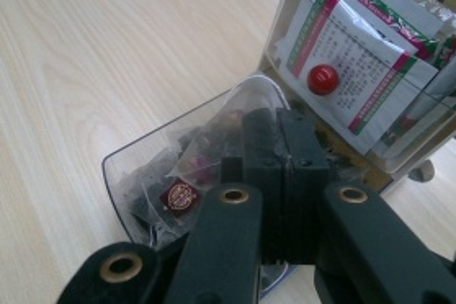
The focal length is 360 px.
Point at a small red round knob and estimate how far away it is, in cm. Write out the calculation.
Pixel: (324, 79)
Edge pixels: (307, 85), (337, 75)
Size in the image = sqrt((337 - 307)^2 + (85 - 75)^2) = 32 px
Physical size ≈ 1.6 cm
Depth = focal length * physical size / size in the image = 360 * 1.6 / 32 = 18.0 cm
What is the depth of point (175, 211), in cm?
20.5
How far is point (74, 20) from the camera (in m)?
0.386
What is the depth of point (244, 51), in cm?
41.9
